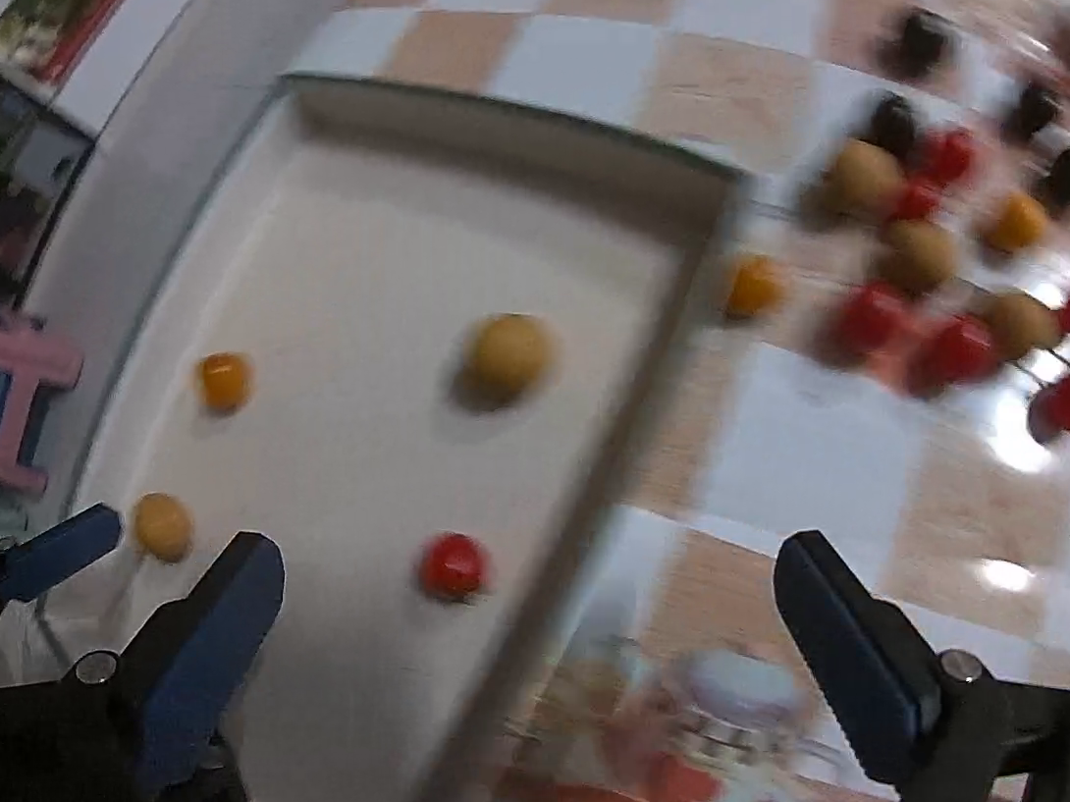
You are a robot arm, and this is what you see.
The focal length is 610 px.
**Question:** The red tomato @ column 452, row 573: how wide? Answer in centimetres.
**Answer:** ~2.0 cm

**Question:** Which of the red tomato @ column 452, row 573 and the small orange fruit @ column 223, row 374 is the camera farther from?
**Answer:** The small orange fruit

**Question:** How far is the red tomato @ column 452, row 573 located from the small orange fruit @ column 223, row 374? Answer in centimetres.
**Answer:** ~12.0 cm

